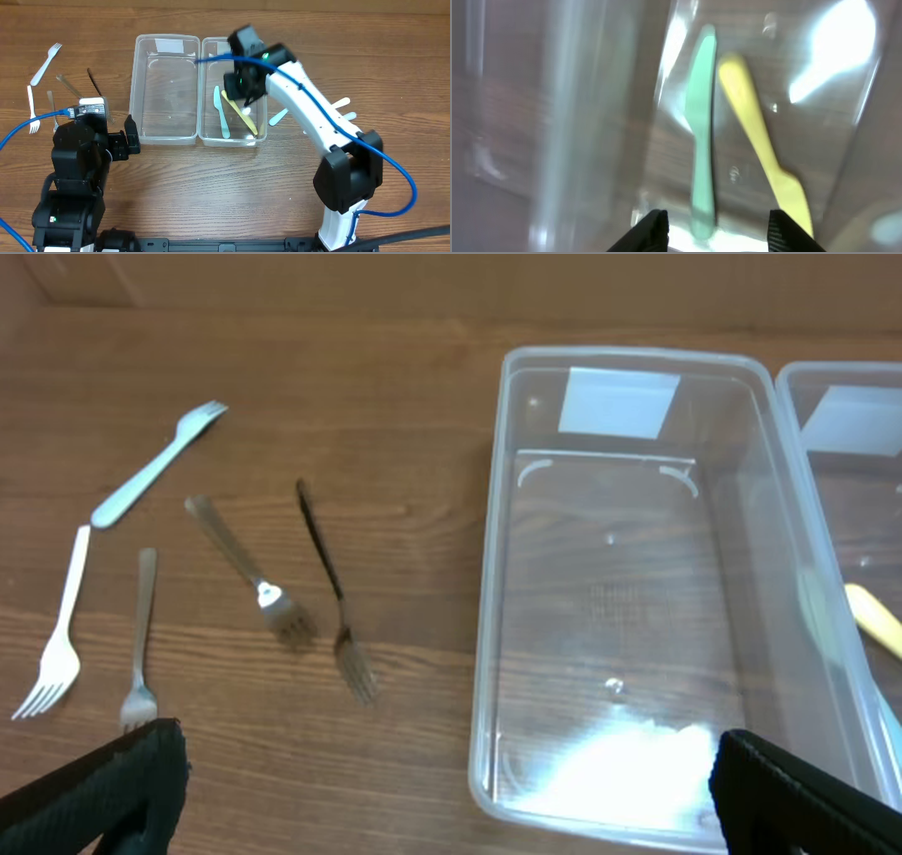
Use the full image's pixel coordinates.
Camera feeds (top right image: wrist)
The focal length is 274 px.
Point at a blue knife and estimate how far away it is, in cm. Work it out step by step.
Location: (701, 127)
Edges: (701, 39), (701, 241)
Apparent size = 241 - 39 = 202 px
Real size ≈ 17.7 cm
Distance from the camera = focal length * real size / apparent size = 274 * 17.7 / 202 = 24.0 cm
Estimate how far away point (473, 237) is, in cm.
30.5
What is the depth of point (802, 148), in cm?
21.9
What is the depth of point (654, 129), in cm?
24.0
